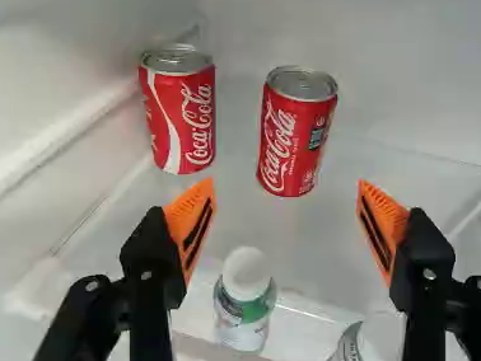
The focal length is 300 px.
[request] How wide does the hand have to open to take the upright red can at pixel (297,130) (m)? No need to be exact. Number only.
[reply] 0.06
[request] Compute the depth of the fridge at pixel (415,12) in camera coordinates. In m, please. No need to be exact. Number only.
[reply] 0.28
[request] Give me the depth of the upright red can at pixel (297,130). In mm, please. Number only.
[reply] 233
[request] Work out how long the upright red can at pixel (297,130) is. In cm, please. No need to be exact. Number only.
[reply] 11
